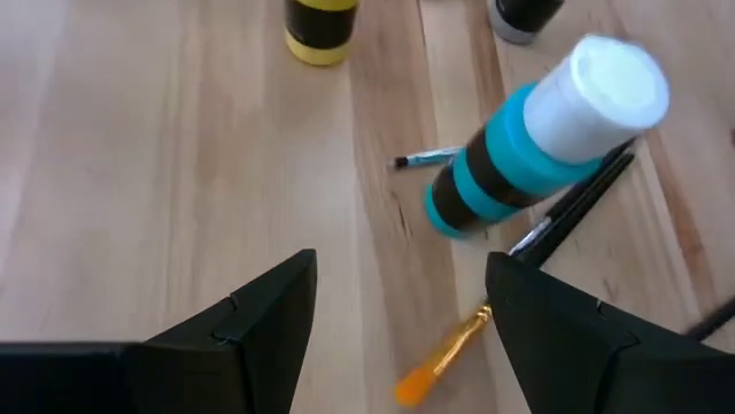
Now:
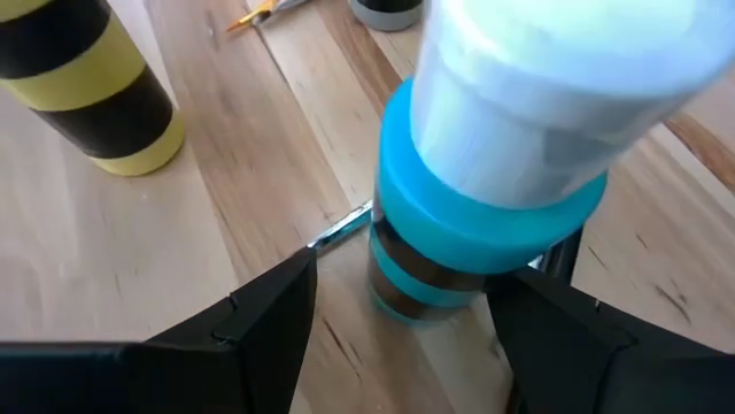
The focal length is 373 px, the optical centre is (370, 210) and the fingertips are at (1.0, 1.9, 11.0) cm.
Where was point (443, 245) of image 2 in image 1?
[516, 170]
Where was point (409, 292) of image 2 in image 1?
[467, 201]
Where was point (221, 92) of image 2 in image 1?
[379, 32]
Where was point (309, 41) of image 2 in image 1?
[450, 22]
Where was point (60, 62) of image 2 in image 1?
out of view
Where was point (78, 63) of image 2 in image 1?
out of view
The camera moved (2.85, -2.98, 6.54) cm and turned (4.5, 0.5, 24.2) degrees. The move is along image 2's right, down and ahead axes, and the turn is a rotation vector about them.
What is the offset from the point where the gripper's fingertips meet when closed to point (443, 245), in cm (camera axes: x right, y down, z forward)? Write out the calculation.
Match in image 1: (516, 170)
Lens distortion: small
Corrected for the turn = (516, 170) rotated by (-4.5, -0.5, -24.2) degrees = (488, 144)
Parallax in y = 144 - 245 = -101 px
Pixels from centre = 144 - 210 = -66 px
Depth = (focal length * move down - pixels from centre * move ahead) / parallax = (373 * (-2.98) - (-66) * 6.54) / (-101) = (-1111.54 - (-431.64)) / (-101) = -679.9 / (-101) = 6.7 cm
Right of the camera = (x - centre x) * depth / focal length = (443 - 370) * 6.7 / 373 = 1.3 cm
Down from the camera = (y - centre y) * depth / focal length = (245 - 210) * 6.7 / 373 = 0.6 cm
Offset = (right, down, depth) - fingertips = (1.3, 0.6, 6.7) - (1.0, 1.9, 11.0) = (0.3, -1.3, -4.3) cm
Between the fingers? no
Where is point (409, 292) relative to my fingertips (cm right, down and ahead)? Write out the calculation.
Match in image 1: (467, 201)
Lens distortion: small
Corrected for the turn = (467, 201) rotated by (-4.5, -0.5, -24.2) degrees = (457, 191)
Parallax in y = 191 - 292 = -101 px
Pixels from centre = 191 - 210 = -19 px
Depth = (focal length * move down - pixels from centre * move ahead) / parallax = (373 * (-2.98) - (-19) * 6.54) / (-101) = (-1111.54 - (-124.26)) / (-101) = -987.28 / (-101) = 9.8 cm
Right of the camera = (x - centre x) * depth / focal length = (409 - 370) * 9.8 / 373 = 1.0 cm
Down from the camera = (y - centre y) * depth / focal length = (292 - 210) * 9.8 / 373 = 2.2 cm
Offset = (right, down, depth) - fingertips = (1.0, 2.2, 9.8) - (1.0, 1.9, 11.0) = (0.0, 0.3, -1.2) cm
Between the fingers? yes
